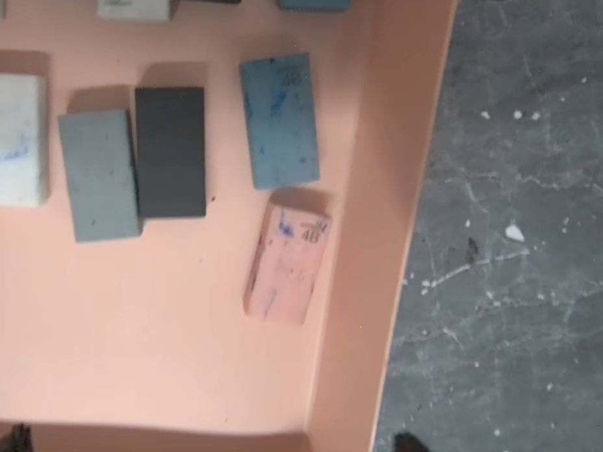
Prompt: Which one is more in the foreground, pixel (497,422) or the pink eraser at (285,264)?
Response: the pink eraser at (285,264)

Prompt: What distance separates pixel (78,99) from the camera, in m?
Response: about 0.149 metres

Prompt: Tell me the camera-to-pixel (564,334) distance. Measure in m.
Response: about 0.230 metres

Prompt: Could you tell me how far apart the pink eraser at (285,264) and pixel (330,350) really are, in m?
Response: about 0.044 metres

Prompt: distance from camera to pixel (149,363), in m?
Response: about 0.181 metres

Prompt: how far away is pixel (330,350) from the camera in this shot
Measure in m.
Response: about 0.193 metres

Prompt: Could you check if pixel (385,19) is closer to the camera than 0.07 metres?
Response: no

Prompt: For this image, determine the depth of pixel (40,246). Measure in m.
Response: about 0.157 metres

